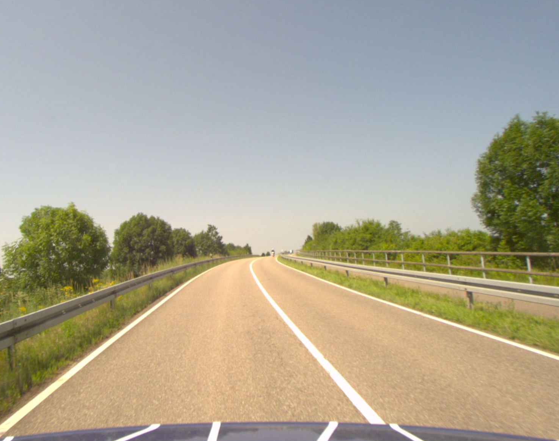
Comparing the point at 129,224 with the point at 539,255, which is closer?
the point at 539,255

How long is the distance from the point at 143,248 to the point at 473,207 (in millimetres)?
22699

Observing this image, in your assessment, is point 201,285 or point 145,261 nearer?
point 201,285

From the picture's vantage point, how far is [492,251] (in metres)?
16.1

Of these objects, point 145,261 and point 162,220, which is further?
point 162,220

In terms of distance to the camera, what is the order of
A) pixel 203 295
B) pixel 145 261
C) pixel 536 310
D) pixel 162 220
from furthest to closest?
1. pixel 162 220
2. pixel 145 261
3. pixel 203 295
4. pixel 536 310

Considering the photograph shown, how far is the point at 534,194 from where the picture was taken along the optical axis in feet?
48.3

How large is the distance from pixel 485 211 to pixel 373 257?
36.4 feet

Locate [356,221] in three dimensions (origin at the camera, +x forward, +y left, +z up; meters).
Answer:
(33.31, -6.61, -0.22)

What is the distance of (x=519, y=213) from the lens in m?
14.6

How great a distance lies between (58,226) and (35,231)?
122 centimetres

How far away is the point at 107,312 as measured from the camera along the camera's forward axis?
743cm

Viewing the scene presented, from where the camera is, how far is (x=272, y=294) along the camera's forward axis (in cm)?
1344

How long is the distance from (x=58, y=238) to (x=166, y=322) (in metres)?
8.91

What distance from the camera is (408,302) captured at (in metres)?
10.4

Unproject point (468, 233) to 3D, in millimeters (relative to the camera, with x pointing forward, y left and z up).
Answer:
(20683, -9795, -791)

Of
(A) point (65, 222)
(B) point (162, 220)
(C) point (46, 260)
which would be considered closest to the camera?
(C) point (46, 260)

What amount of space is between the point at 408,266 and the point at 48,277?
18498mm

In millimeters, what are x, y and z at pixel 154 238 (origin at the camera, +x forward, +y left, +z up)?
(28978, 11138, -1541)

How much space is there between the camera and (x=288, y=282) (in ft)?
59.9

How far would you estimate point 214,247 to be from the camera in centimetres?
5618

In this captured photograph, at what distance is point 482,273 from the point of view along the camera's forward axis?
49.2ft

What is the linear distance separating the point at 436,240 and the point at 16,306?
2423 centimetres
